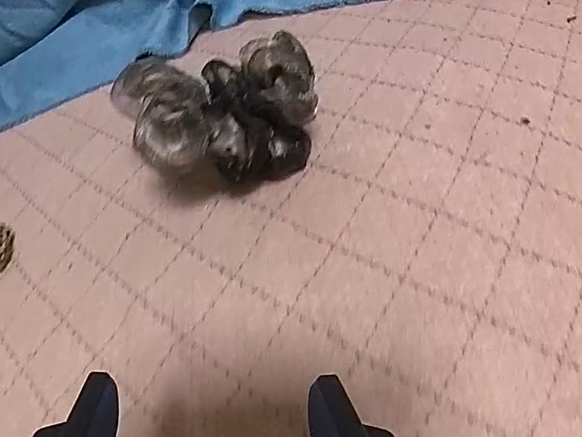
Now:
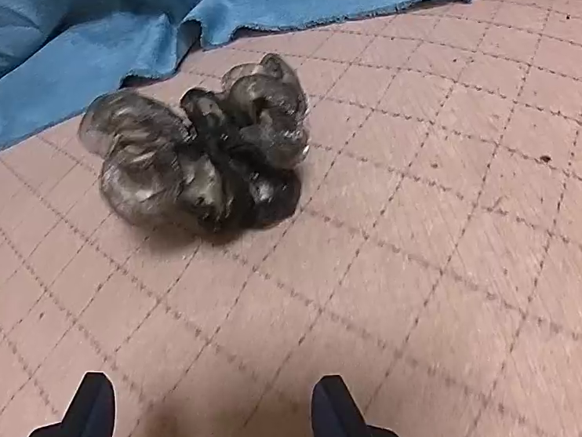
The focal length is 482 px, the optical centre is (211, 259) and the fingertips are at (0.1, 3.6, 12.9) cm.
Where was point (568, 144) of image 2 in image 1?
[545, 110]
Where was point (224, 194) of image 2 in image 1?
[247, 146]
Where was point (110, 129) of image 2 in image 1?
[140, 94]
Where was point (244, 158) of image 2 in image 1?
[263, 116]
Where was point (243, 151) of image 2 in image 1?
[262, 109]
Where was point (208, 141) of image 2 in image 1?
[232, 101]
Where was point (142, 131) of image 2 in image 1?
[171, 94]
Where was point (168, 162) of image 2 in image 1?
[196, 119]
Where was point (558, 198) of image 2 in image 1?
[536, 153]
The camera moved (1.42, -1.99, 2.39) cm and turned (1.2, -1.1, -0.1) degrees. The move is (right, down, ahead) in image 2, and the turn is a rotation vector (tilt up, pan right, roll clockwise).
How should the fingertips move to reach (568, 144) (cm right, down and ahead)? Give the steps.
In image 1: (545, 110)
Lens distortion: too large to triangulate
Estimated depth ≈ 16.1 cm
Right of the camera ≈ 15.3 cm
Down from the camera ≈ -5.0 cm
Offset = (right, down, depth) − fingertips = (15.3, -5.0, 16.1) − (0.1, 3.6, 12.9) = (15.2, -8.6, 3.2) cm
Between the fingers? no
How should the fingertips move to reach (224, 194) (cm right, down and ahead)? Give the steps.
In image 1: (247, 146)
Lens distortion: small
With the camera's turn undone = (247, 146) rotated by (-1.2, 1.1, 0.1) degrees = (256, 156)
Shift in y = 156 − 194 = -38 px
Pixels from centre = 156 − 259 = -103 px
Depth = (focal length × move down − pixels from centre × move ahead) / shift = (482 × (-1.99) − (-103) × 2.39) / (-38) = (-959.18 − (-246.17)) / (-38) = -713.01 / (-38) = 18.8 cm
Right of the camera = (x − centre x) × depth / focal length = (224 − 211) × 18.8 / 482 = 0.5 cm
Down from the camera = (y − centre y) × depth / focal length = (194 − 259) × 18.8 / 482 = -2.5 cm
Offset = (right, down, depth) − fingertips = (0.5, -2.5, 18.8) − (0.1, 3.6, 12.9) = (0.4, -6.1, 5.9) cm
Between the fingers? no
